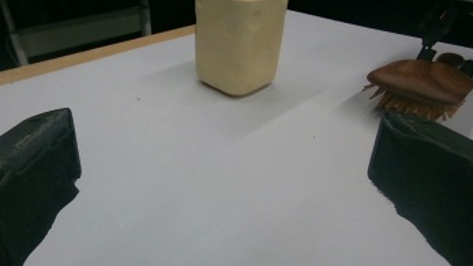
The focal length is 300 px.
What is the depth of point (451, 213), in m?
0.065
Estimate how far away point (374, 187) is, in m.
0.235
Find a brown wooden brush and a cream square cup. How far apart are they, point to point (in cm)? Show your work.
Brown wooden brush: at (424, 86), depth ≈ 30.4 cm
Cream square cup: at (240, 8), depth ≈ 28.6 cm
Offset in the image plane ≈ 20.6 cm
Depth offset = 30.4 − 28.6 = 1.8 cm
Distance = √(offset in the image plane² + depth offset²) = √(20.6² + 1.8²) = 20.7 cm
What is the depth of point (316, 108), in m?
0.334
